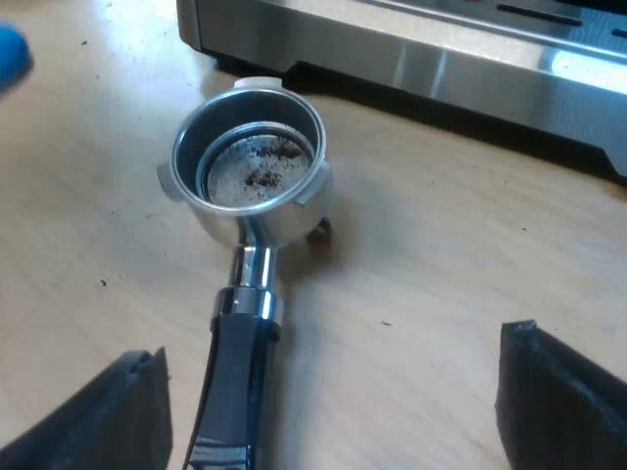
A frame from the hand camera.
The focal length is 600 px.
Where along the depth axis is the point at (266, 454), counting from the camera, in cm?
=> approx. 22.0 cm
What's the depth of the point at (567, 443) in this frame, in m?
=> approx. 0.089 m
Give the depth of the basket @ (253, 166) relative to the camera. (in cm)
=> approx. 24.4 cm
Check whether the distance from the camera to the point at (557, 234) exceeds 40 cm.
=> no
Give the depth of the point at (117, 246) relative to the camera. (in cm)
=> approx. 28.7 cm
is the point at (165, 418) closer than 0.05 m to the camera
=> no
